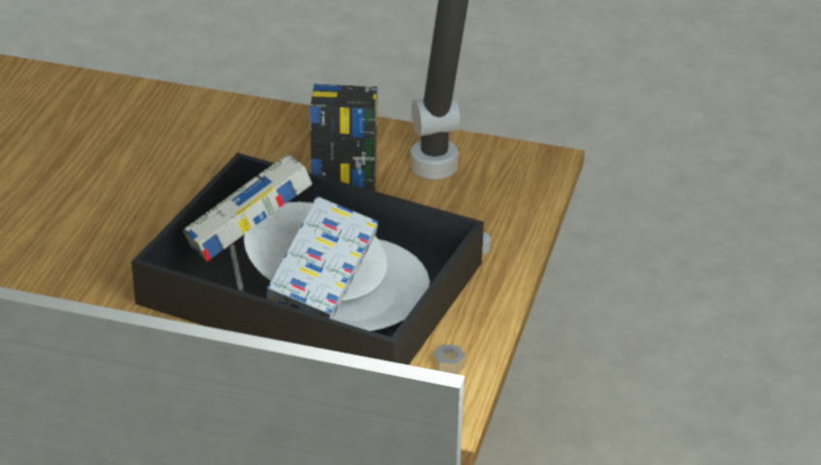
Checking: how far is the spot at (x=200, y=289) from my camera right now? Give it in cm. Roughly is fine. Number only. 254
What distance is there between the pen at (x=236, y=267) and the box at (x=247, y=206)? Give it in cm. Roughly is fine. Number only. 11
Which sits closer to the camera, the pen at (x=236, y=267) or the spot at (x=820, y=367), in this frame? pen at (x=236, y=267)
camera to the box at (x=247, y=206) distance pls
Give it in cm. Roughly is fine. Number only. 261
Distance from the spot at (x=311, y=198) to the spot at (x=336, y=218)? Give it in cm. Roughly is fine. Number only. 19
Depth to the spot at (x=336, y=218), please. Give it in cm. Roughly is fine. Number only. 258
What's the z-distance of the spot at (x=311, y=198) from the camera? Give it in cm. Roughly is fine. Number only. 276
